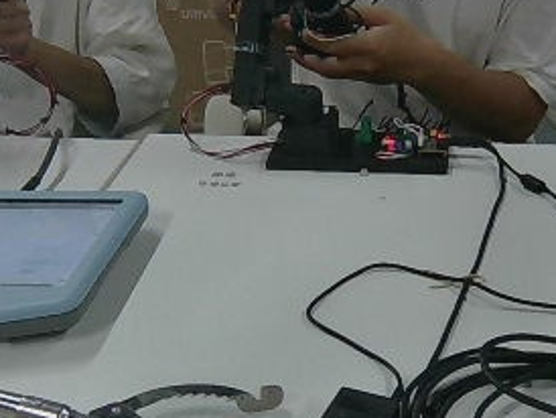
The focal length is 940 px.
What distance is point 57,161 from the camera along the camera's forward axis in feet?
3.572

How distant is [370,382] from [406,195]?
12.02 inches

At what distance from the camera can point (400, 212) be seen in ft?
3.062

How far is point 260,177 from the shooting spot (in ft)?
3.354

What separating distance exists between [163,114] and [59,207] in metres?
0.598

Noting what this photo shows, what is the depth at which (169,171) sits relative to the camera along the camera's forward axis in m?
1.052

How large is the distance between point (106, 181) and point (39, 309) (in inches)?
11.68

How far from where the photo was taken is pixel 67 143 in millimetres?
1134

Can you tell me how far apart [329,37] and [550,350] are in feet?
1.905

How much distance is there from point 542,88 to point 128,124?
0.612 metres

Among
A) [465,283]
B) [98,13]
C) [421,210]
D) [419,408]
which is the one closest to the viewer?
[419,408]

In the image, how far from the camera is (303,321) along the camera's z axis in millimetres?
778

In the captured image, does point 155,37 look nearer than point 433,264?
No

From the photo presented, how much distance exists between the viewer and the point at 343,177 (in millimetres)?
1009

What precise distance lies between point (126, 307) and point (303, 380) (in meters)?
0.187

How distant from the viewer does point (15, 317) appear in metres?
0.756

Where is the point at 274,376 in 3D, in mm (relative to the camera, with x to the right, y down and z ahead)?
(-3, 127, 713)

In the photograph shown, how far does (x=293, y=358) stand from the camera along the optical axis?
733 mm

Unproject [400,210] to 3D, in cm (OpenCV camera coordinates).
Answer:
(12.2, 0.1, 93.7)

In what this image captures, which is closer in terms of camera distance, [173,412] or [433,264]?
[173,412]

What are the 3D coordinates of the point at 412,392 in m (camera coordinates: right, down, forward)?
(0.097, 0.132, 0.666)

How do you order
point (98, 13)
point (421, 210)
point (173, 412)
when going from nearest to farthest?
point (173, 412)
point (421, 210)
point (98, 13)

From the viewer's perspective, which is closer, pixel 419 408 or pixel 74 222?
pixel 419 408
